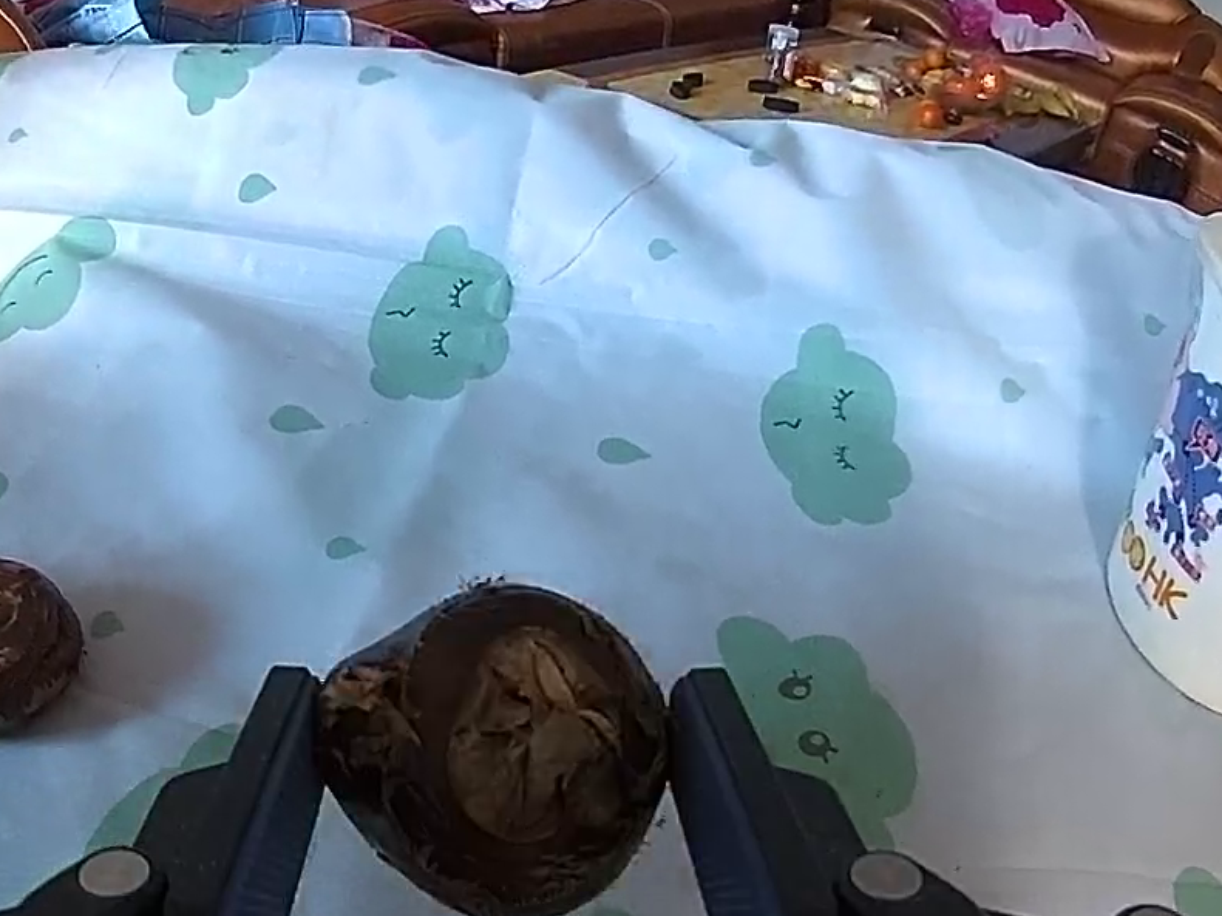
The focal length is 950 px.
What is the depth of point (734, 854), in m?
0.087
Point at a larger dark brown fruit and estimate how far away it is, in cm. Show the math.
Position in the image: (493, 746)
Opposite edges: (370, 840), (646, 670)
Apparent span = √((646 − 370)² + (840 − 670)²) = 324 px
Real span ≈ 3.9 cm
Distance from the camera = focal length × real span / apparent span = 950 × 3.9 / 324 = 11.4 cm
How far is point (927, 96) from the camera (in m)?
1.636
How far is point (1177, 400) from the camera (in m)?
0.177
